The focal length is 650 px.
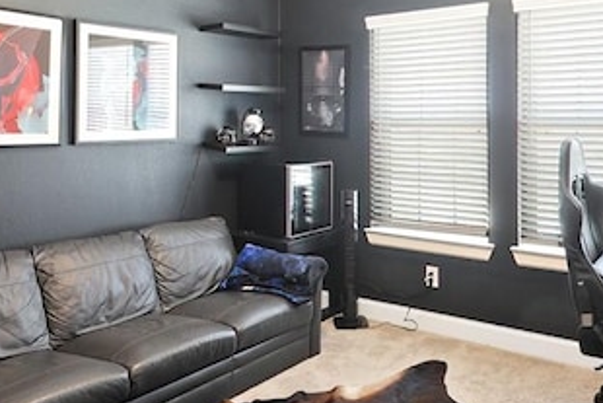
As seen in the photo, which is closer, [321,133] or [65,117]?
[65,117]

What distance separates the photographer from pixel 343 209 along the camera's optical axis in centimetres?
473

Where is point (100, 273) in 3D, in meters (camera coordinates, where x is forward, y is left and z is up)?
(3.54, 1.04, -0.38)

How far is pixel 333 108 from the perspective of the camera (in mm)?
4854

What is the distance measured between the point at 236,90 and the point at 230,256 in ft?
3.83

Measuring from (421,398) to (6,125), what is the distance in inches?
101

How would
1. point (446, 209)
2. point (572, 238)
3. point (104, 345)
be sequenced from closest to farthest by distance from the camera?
point (572, 238) → point (104, 345) → point (446, 209)

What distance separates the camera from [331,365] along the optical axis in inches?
152

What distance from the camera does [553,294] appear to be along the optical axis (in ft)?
12.6

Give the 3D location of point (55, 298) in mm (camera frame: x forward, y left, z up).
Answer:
(3336, 1193, -481)

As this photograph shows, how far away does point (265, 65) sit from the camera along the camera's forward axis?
5110 mm

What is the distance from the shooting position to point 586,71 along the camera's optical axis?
3673 mm

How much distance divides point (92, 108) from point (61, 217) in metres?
0.65

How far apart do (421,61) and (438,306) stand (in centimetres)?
168

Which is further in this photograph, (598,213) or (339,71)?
(339,71)

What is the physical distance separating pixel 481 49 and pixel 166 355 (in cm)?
266

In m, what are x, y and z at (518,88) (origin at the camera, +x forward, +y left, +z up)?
(3.94, -1.35, 0.70)

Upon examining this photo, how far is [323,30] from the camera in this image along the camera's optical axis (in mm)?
4912

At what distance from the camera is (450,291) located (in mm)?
4335

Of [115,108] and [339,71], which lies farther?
[339,71]

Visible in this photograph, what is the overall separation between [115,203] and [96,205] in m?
0.13

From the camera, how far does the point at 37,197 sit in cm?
372

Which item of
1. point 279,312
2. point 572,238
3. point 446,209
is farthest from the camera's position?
point 446,209
